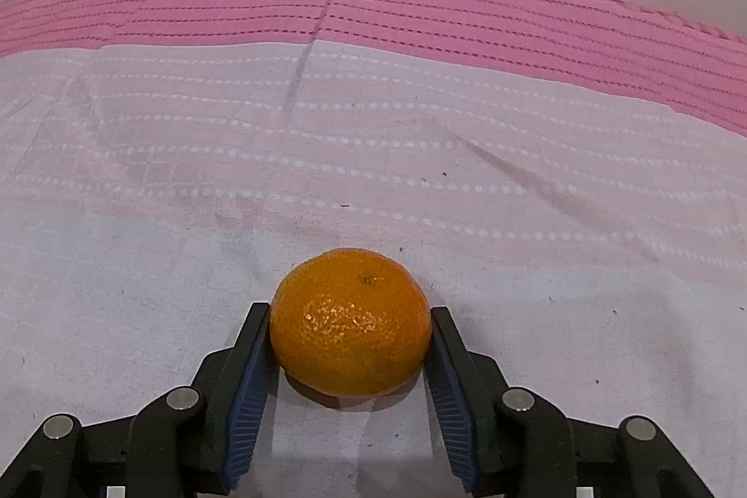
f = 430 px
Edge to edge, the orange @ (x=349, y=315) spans 1.5 inches.
